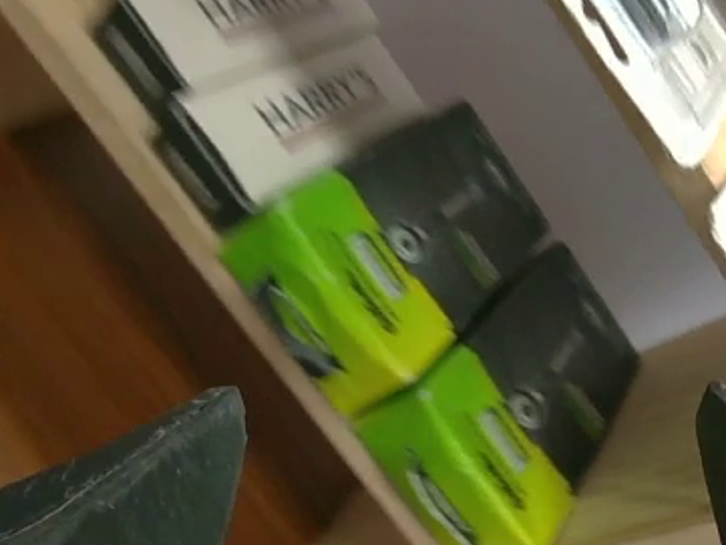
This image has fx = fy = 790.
Please tell me the depth of the point at (419, 487) as seen from the camera. -> About 14.4 inches
Please tell me the depth of the point at (153, 270) as seen from the camera. -> About 24.2 inches
Please tell me the depth of the point at (177, 31) as seen from the camera. -> About 14.7 inches
